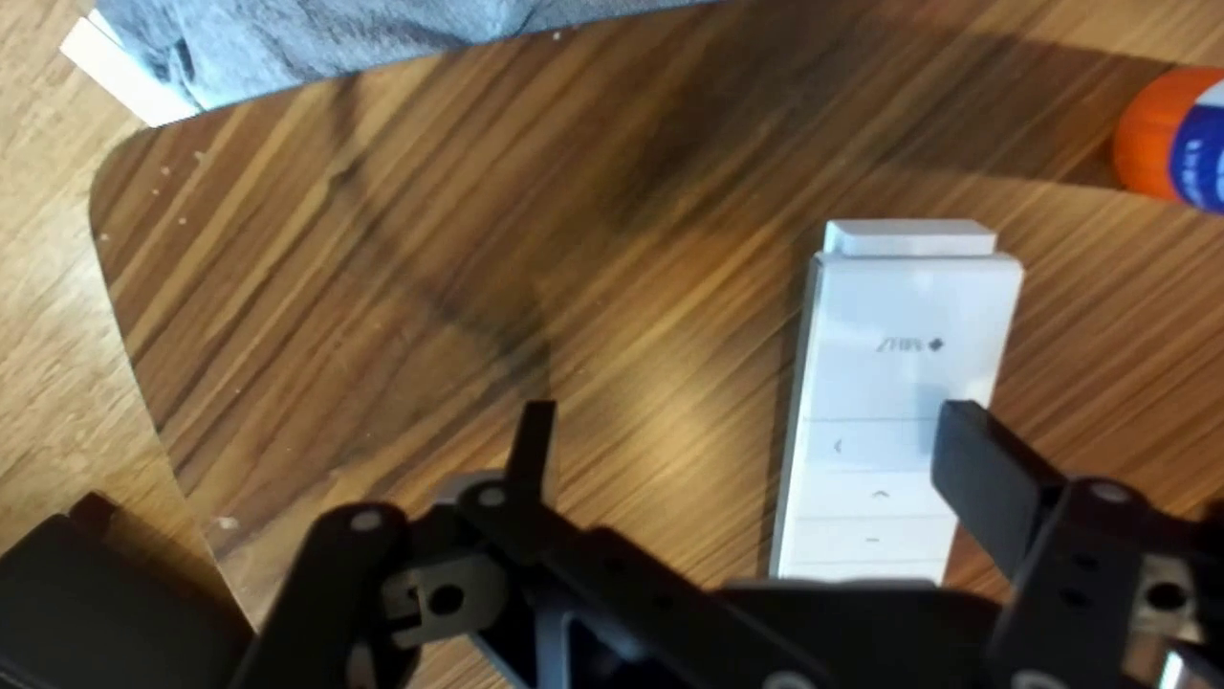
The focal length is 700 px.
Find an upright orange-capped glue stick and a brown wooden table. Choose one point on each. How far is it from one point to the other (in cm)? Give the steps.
Upright orange-capped glue stick: at (1162, 135), depth ≈ 13.8 cm
Brown wooden table: at (650, 316), depth ≈ 16.9 cm
Offset in the image plane ≈ 10.5 cm
Depth offset = 16.9 − 13.8 = 3.1 cm
Total distance = √(offset in the image plane² + depth offset²) = √(10.5² + 3.1²) = 10.9 cm
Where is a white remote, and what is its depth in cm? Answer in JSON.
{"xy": [889, 383], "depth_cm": 15.8}
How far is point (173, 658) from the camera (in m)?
1.18
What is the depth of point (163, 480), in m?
1.27
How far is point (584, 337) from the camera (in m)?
0.17
